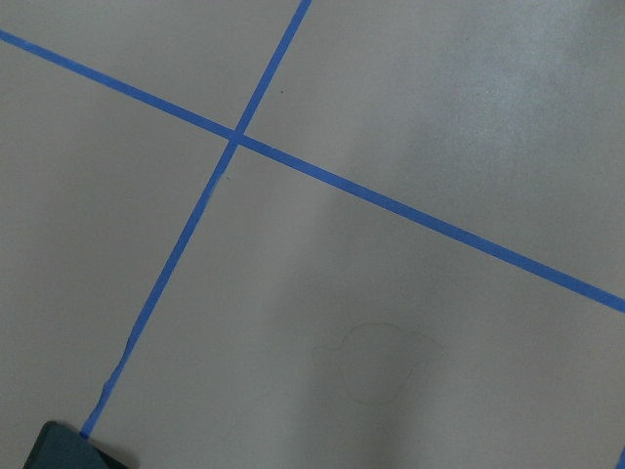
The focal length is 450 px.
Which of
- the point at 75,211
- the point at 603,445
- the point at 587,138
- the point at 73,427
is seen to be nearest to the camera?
the point at 603,445

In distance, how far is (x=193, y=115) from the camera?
436 millimetres

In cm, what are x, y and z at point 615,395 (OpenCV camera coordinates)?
(23.2, 12.5, 34.4)

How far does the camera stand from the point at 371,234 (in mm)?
392

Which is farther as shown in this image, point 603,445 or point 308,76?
point 308,76

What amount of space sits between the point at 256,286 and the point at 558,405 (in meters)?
0.26

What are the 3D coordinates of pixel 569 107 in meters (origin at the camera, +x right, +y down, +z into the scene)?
(0.216, -0.105, 0.377)

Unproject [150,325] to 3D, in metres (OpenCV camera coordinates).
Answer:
(-0.149, 0.085, 0.414)

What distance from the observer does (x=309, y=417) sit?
0.38 metres

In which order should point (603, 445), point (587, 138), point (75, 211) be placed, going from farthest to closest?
point (75, 211)
point (587, 138)
point (603, 445)

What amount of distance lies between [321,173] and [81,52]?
290mm

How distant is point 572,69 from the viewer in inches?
15.00

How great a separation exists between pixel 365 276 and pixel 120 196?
24.8cm

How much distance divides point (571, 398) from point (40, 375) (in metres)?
0.47

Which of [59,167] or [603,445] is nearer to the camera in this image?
[603,445]

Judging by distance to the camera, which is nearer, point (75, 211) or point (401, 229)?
point (401, 229)

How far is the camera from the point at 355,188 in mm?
400

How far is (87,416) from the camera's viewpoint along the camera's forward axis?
413mm

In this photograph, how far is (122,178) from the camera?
0.44 m

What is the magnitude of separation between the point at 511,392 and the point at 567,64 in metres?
0.28

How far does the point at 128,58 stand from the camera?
45.7 cm

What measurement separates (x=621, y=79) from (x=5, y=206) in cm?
58.5

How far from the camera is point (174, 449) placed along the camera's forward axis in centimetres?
39.4
